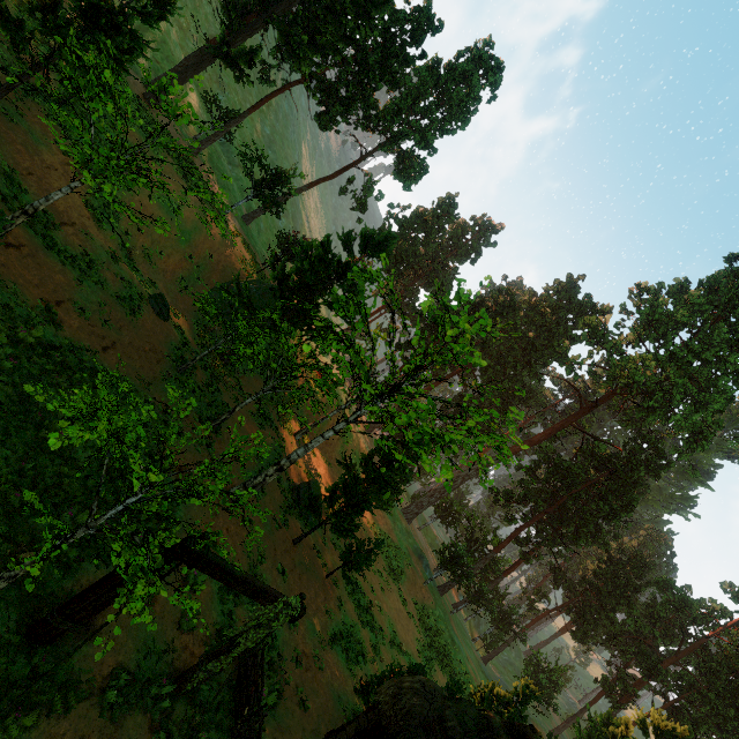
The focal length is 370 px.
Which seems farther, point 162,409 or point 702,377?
point 702,377

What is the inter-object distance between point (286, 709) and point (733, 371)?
51.1 m

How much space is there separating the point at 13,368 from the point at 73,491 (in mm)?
3670

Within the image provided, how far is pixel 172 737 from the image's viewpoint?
322 inches

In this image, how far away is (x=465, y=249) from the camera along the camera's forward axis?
51.5 m

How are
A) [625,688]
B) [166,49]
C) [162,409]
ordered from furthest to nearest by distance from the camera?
[625,688]
[166,49]
[162,409]

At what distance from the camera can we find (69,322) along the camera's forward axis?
13.3 meters

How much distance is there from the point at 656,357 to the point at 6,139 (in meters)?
52.4

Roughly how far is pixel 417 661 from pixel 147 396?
2430 cm

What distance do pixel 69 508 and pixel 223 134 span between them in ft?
110

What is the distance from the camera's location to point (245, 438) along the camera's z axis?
21.6ft

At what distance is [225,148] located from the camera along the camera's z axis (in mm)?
42781

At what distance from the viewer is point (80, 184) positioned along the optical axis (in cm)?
1154

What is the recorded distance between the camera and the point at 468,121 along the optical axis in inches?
1409

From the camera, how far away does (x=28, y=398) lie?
9.53 meters

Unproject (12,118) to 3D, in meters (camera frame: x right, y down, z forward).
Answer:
(-15.13, -10.63, 15.64)

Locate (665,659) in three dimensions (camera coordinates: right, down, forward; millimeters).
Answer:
(33340, 32690, 41594)

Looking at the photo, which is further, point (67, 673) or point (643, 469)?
point (643, 469)

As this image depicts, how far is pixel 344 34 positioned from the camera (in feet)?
92.8

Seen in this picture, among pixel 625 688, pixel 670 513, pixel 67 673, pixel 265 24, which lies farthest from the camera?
pixel 670 513

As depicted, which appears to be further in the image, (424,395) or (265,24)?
(265,24)

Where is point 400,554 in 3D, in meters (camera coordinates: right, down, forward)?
(2.89, 17.51, 34.91)

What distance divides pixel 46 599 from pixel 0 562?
1.17 meters
